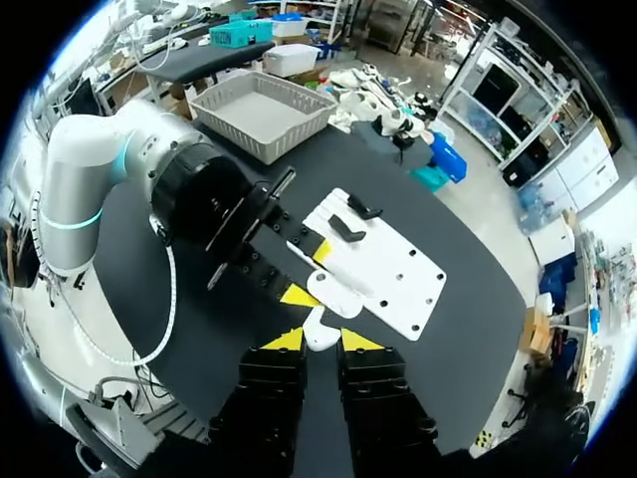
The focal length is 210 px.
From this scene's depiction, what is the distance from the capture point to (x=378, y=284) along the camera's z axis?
0.36 meters

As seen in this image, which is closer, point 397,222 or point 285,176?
point 285,176

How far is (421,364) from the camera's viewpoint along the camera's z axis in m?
0.33

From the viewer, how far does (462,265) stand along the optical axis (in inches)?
16.37

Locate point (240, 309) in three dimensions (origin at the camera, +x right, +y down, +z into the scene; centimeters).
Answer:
(-13.5, 9.7, 31.6)

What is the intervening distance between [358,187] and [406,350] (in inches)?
13.54

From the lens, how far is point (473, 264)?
42.4 centimetres

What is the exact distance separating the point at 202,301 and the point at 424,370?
0.43 m

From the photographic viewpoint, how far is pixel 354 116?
836 millimetres

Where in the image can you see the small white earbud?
[318, 336]

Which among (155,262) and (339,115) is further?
(339,115)

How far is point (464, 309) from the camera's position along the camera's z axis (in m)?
0.38

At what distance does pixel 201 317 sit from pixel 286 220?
250 mm

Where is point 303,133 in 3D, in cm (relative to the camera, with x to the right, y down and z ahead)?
(-4.6, -27.1, 43.5)

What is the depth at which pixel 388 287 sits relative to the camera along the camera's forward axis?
36.1 centimetres

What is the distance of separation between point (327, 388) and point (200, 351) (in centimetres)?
22.1

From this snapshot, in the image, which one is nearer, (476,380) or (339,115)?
(476,380)

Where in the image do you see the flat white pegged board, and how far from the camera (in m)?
(383, 263), 0.375 m

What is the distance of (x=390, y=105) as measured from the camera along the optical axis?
35.68 inches
